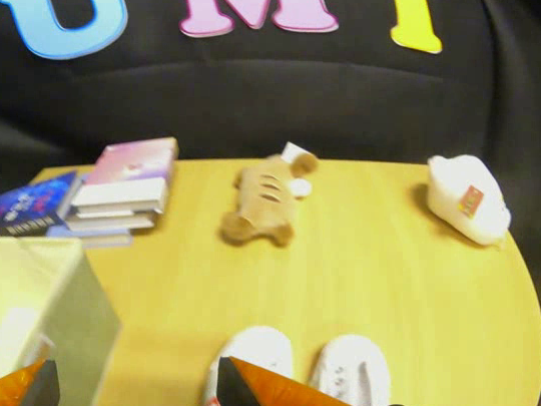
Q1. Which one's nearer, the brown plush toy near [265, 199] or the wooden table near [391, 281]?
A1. the wooden table

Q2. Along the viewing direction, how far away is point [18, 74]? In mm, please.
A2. 621 millimeters

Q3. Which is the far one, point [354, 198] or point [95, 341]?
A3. point [354, 198]

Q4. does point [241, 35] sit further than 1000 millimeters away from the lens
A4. no

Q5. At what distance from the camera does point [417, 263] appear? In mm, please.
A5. 471 millimeters

